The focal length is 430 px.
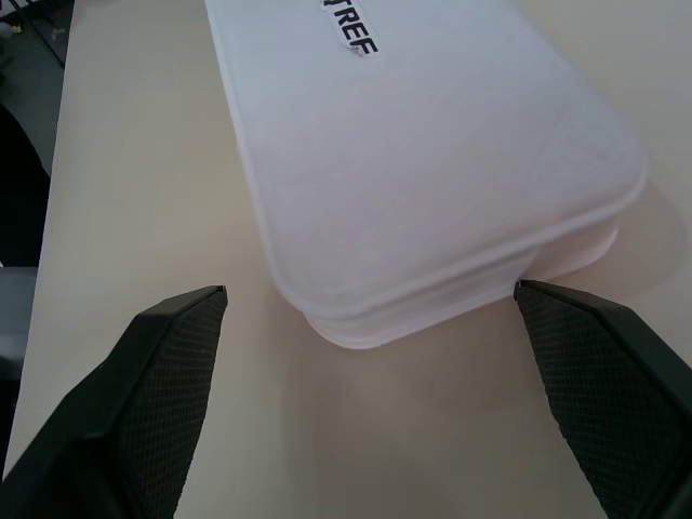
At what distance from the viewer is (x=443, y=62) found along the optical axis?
4.49 inches

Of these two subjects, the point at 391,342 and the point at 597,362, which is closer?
the point at 597,362

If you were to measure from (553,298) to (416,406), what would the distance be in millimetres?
39

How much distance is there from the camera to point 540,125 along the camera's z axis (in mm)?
97

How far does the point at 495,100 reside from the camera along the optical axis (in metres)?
0.104

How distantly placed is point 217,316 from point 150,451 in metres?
0.035

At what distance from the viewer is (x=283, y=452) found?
10.0 cm

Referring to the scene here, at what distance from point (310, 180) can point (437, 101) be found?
3.8 cm

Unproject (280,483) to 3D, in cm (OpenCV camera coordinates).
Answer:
(-1.4, 5.1, 9.6)

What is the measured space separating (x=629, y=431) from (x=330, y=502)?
6.1 cm

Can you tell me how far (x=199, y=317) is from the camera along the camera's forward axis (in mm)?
82

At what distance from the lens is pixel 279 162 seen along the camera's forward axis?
0.104 meters

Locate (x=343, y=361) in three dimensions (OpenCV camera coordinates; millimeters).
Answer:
(1, 26, 108)

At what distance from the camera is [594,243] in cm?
9.8

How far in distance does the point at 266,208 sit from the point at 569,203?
0.065 metres

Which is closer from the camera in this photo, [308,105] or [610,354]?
[610,354]

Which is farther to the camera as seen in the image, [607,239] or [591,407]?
[607,239]

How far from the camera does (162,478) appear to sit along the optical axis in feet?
0.212

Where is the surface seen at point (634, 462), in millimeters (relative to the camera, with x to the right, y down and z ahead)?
(43, 30, 62)

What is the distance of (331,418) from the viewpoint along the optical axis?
0.103m

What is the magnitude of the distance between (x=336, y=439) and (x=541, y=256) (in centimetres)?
6.3
